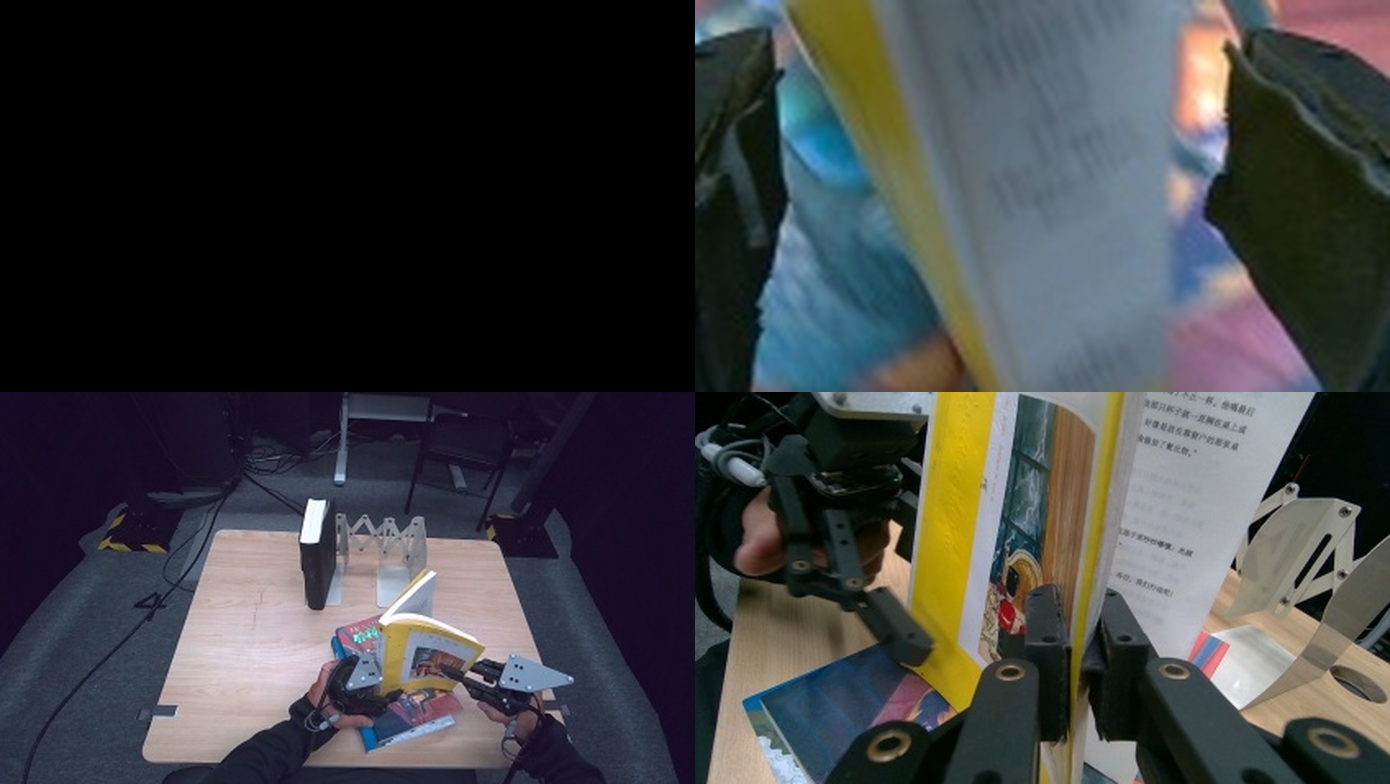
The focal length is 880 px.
**Question:** If you measured straight from the spot at [725, 296] to the spot at [708, 62] with a ruler, what would you get?
**Answer:** 1.1 inches

**Question:** need distance the spot at [1294, 385] to the spot at [822, 272]
**Answer:** 2.7 inches

**Question:** Say which is more distant from the camera: the spot at [822, 272] or the spot at [708, 62].
**Answer:** the spot at [822, 272]

**Question:** does the spot at [1274, 78] sit closer to the lens than the spot at [1294, 385] does
(yes/no)
**Answer:** yes

**Question:** Where along the depth axis is the spot at [1209, 381], counting from the camera?
**Answer:** 4.9 inches

**Question:** How far from the camera would you say the spot at [1318, 6] is?
**Answer:** 6.7 inches

